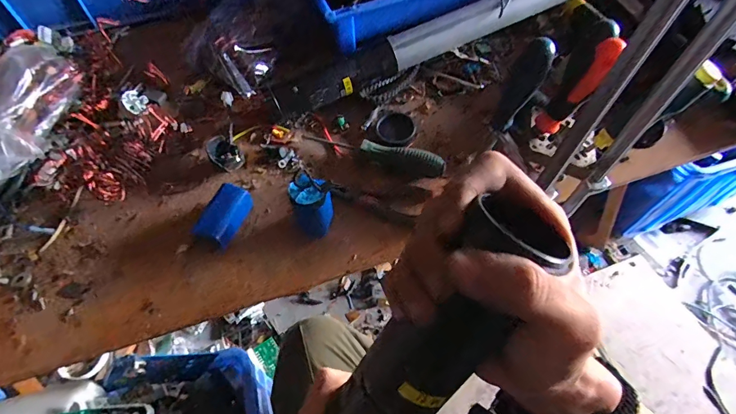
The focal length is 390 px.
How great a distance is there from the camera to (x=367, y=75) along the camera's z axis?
0.541 m

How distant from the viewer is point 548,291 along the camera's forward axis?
0.481ft

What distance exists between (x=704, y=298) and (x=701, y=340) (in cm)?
14.5

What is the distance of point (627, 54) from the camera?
0.893ft

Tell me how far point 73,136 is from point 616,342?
1.278 metres

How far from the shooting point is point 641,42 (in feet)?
0.854

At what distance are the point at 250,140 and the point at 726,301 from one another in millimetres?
1435

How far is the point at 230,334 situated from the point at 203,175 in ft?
2.446

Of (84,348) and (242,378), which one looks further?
(242,378)

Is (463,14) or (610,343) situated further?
(610,343)

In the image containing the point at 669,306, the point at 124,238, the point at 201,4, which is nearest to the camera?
the point at 124,238

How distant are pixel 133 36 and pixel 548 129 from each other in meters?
0.648

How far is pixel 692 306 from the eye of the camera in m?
1.175

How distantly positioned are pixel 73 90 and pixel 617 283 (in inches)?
54.50

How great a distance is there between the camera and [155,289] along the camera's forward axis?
0.431m

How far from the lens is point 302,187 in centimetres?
41.7

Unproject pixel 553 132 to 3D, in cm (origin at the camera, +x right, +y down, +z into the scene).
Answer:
(19.4, -7.8, 41.2)

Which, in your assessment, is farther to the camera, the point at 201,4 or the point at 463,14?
the point at 201,4

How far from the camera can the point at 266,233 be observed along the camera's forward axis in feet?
1.545

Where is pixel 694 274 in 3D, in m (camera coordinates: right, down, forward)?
(1.013, 0.209, 1.225)

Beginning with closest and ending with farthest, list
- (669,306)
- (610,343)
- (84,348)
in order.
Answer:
(84,348) < (610,343) < (669,306)

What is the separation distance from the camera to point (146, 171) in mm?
497

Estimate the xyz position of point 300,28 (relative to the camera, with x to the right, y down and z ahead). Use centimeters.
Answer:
(-10.0, -26.3, 58.1)
